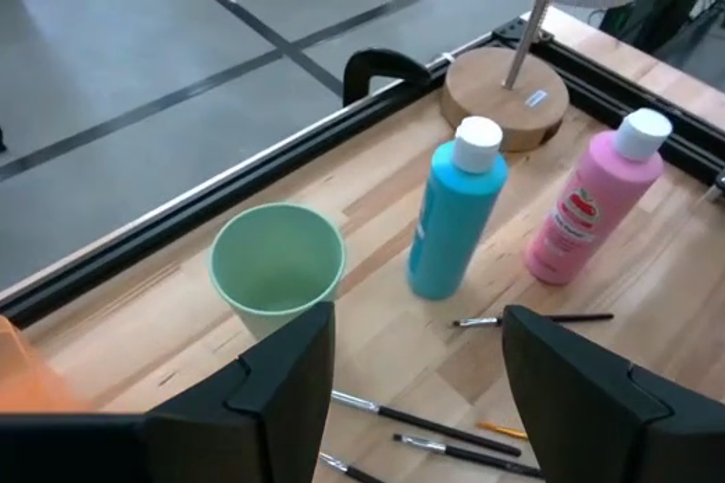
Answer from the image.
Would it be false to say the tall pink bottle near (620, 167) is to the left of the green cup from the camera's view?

yes

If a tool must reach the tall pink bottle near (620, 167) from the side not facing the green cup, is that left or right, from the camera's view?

right

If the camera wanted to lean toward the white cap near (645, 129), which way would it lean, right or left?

right

